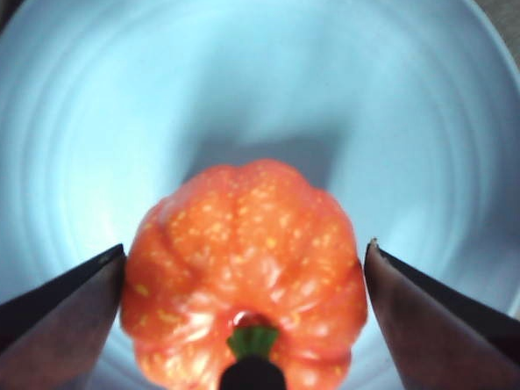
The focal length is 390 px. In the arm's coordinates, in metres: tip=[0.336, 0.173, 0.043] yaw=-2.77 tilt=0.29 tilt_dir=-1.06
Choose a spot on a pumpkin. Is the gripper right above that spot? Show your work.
Pumpkin: at (244, 266)
Spot straight below the gripper: (246, 254)
Offset right in the picture ≈ 0.001 m
Offset up in the picture ≈ 0.004 m
Picture right, in the arm's axes = (cos(yaw), sin(yaw)) = (cos(-2.77), sin(-2.77)) = (-0.932, -0.363)
Picture up, in the arm's axes = (-sin(yaw), cos(yaw)) = (0.363, -0.932)
Move = offset right × picture right + offset up × picture up = 0.001 × (-0.932, -0.363) + 0.004 × (0.363, -0.932) = (0.001, -0.004) m
Target = tip + move = (0.336, 0.173) + (0.001, -0.004) = (0.337, 0.169) m
Length of the move = √(0.001² + (-0.004)²) = 0.004 m
Lined up (within 0.02 m)? 0.004 < 0.02, so yes
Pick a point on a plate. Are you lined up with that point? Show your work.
Plate: at (90, 100)
Spot straight below the gripper: (246, 254)
Offset right in the picture ≈ -0.062 m
Offset up in the picture ≈ 0.053 m
Picture right, in the arm's axes = (cos(yaw), sin(yaw)) = (cos(-2.77), sin(-2.77)) = (-0.932, -0.363)
Picture up, in the arm's axes = (-sin(yaw), cos(yaw)) = (0.363, -0.932)
Move = offset right × picture right + offset up × picture up = -0.062 × (-0.932, -0.363) + 0.053 × (0.363, -0.932) = (0.077, -0.027) m
Target = tip + move = (0.336, 0.173) + (0.077, -0.027) = (0.413, 0.146) m
Length of the move = √(0.077² + (-0.027)²) = 0.082 m
Lined up (within 0.02 m)? 0.082 ≥ 0.02, so no
